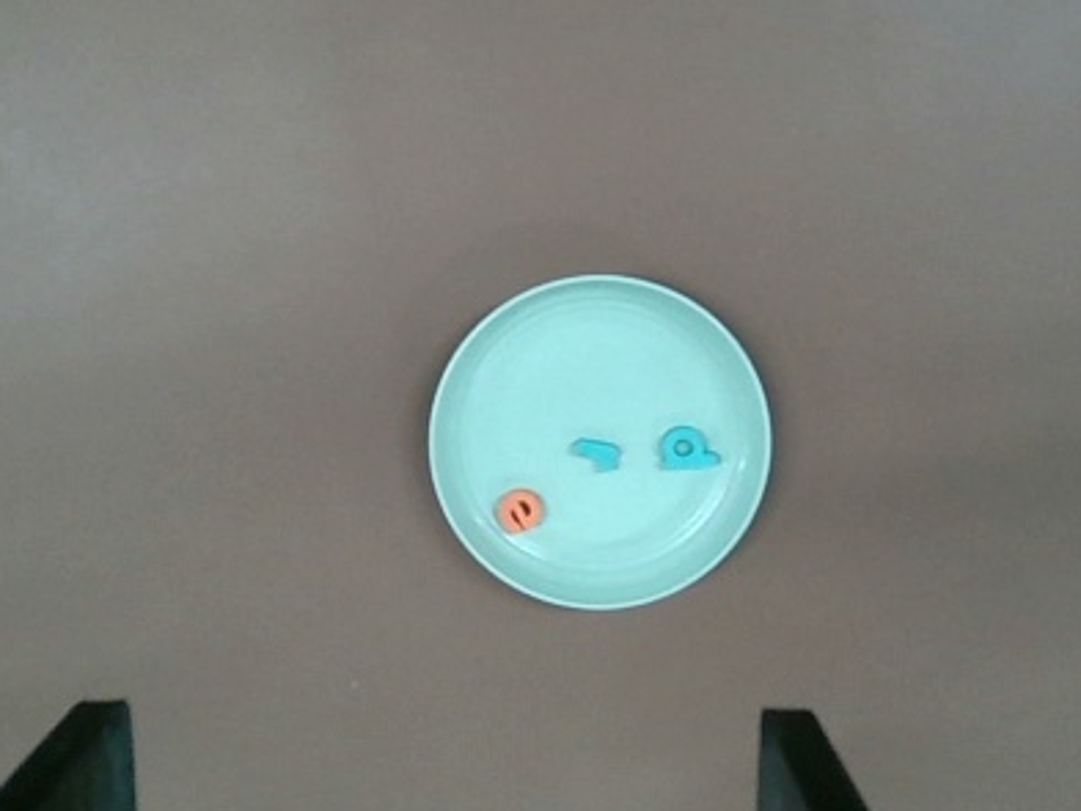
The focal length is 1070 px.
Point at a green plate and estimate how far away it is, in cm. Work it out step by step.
Pixel: (603, 397)
Edge pixels: (430, 442), (768, 442)
Span in the image = 768 - 430 = 338 px
Real span ≈ 19.8 cm
Depth = focal length * real span / span in the image = 1070 * 19.8 / 338 = 62.7 cm
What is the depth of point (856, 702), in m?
0.658
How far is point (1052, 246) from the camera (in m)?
0.618
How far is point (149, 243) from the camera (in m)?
0.637
